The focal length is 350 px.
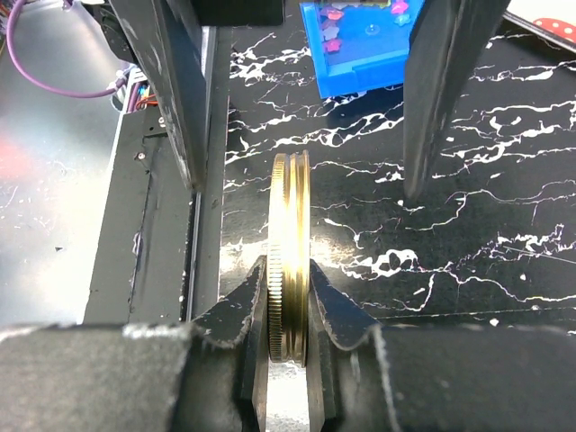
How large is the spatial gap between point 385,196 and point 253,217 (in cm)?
14.5

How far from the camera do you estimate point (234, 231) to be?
39.3cm

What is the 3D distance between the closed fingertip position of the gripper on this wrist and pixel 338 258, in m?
0.21

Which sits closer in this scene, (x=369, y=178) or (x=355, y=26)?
(x=369, y=178)

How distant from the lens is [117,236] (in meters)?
0.42

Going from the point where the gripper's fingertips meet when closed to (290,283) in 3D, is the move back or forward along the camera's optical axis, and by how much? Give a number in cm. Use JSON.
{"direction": "back", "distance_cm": 4.5}

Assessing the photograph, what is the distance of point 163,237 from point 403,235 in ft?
0.88

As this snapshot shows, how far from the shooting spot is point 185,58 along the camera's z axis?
0.13m

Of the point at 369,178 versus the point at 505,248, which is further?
the point at 369,178

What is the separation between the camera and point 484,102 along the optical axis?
381 mm

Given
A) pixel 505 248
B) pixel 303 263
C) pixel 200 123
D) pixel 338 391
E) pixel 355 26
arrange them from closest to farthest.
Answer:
1. pixel 338 391
2. pixel 303 263
3. pixel 200 123
4. pixel 505 248
5. pixel 355 26

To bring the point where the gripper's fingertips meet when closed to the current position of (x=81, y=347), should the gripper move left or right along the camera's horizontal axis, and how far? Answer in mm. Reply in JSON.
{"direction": "left", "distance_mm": 18}

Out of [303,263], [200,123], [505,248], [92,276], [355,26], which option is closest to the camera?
[303,263]

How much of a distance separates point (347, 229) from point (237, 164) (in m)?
0.16

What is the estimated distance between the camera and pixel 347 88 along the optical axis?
39.5 centimetres

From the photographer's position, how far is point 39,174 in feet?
1.64

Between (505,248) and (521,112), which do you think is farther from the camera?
(521,112)

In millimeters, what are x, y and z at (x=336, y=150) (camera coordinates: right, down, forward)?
(51, -79, 402)

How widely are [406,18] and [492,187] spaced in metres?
0.26

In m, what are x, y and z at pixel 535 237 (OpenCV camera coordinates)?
(0.222, 0.016, 0.318)

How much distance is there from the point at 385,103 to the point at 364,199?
0.413 ft

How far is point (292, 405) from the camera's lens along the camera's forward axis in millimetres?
312

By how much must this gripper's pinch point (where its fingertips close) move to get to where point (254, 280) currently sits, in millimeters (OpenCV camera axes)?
(-10, 0, -34)

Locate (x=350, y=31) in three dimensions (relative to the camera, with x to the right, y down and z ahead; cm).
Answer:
(7.8, -24.9, 46.2)

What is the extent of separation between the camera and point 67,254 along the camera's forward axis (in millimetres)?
432

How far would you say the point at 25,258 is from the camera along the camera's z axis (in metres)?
0.45

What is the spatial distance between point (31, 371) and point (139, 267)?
0.40 meters
